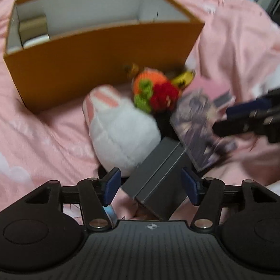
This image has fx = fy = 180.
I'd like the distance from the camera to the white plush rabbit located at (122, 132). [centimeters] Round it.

18 centimeters

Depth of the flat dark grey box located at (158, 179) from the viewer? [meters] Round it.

0.17 meters

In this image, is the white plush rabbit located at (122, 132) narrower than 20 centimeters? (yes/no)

yes

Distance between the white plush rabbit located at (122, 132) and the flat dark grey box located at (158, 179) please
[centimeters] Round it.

6 centimeters

